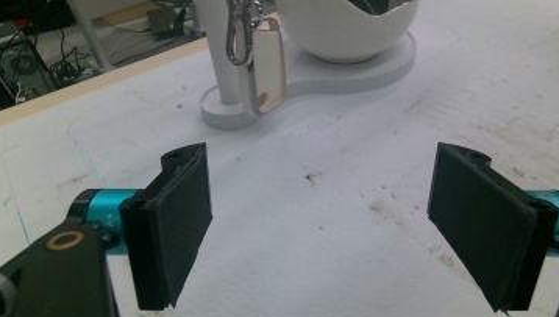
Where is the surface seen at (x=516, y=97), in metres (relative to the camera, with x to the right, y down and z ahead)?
(0.212, -0.055, 0.295)

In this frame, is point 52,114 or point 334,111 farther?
point 52,114

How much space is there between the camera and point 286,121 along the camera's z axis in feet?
0.96

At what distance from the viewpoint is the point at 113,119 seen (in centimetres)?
31.8

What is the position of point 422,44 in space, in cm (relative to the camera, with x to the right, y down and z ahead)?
(16.2, -13.0, 38.0)

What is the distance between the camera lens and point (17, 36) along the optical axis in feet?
4.35

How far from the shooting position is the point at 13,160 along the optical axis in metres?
0.29

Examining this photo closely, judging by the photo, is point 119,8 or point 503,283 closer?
point 503,283

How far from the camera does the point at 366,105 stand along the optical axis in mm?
302

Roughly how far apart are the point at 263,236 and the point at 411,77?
0.23m

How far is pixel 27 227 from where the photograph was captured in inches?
9.10

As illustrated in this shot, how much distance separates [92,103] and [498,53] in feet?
1.39

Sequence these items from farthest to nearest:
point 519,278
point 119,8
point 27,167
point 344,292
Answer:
point 119,8 → point 27,167 → point 344,292 → point 519,278

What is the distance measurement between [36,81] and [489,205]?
65.74 inches

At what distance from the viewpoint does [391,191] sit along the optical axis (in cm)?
22.7

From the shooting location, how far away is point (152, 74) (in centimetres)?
37.7

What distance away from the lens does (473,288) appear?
0.569 feet

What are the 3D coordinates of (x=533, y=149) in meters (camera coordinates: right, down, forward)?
(0.190, -0.007, 0.246)

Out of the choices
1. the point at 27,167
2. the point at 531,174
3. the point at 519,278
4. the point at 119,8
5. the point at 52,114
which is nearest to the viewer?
the point at 519,278

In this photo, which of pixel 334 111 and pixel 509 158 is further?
pixel 334 111

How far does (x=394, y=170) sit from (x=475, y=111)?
10.8 cm

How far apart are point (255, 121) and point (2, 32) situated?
158.7cm

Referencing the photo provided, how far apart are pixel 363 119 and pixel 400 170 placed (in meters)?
0.07
